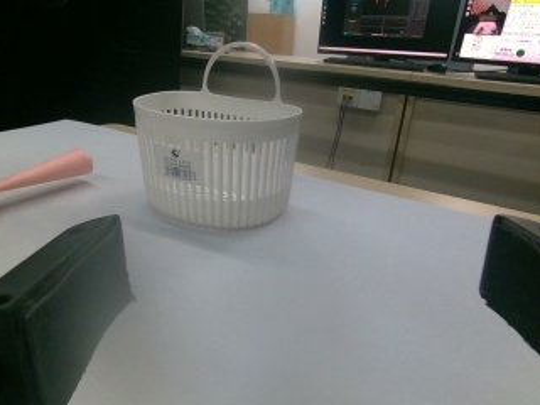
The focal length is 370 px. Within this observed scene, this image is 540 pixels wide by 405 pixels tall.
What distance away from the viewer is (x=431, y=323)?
0.236 metres

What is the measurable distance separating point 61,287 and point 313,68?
147.1cm

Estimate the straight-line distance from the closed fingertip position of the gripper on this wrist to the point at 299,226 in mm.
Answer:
236

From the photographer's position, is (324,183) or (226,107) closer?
(226,107)

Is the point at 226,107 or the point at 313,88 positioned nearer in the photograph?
the point at 226,107

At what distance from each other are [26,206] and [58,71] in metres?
0.985

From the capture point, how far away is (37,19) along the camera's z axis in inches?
41.63

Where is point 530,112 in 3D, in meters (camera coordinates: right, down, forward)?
(0.860, -0.298, 1.199)

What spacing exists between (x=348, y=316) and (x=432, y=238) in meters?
0.147

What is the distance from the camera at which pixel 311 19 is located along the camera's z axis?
352.4 cm

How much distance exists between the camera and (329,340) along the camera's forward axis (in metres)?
0.218

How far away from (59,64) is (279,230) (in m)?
1.134

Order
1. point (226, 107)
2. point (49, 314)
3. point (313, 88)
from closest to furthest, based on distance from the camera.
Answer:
point (49, 314)
point (226, 107)
point (313, 88)

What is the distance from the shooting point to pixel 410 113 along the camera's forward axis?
4.629ft

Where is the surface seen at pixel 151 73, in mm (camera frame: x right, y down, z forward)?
(-441, -479, 1355)

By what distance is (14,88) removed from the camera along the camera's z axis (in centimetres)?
102.9

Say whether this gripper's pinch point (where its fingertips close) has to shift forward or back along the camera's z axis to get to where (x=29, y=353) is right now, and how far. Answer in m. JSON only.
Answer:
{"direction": "back", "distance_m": 0.058}

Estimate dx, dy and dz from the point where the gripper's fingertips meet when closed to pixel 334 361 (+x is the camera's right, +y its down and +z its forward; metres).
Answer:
(0.028, 0.083, 0.092)

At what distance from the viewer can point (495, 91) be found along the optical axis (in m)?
1.197

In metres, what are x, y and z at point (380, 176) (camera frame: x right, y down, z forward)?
(0.464, -0.110, 1.537)

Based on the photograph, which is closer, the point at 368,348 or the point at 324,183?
the point at 368,348

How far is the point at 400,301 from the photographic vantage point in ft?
0.838

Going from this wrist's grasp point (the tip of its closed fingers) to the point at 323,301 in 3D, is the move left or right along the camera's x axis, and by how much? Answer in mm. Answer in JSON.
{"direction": "right", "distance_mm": 28}

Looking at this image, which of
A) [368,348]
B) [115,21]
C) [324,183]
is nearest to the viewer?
[368,348]

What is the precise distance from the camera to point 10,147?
1.675 ft

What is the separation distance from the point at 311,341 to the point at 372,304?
0.189 ft

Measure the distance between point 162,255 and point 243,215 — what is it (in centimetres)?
7.8
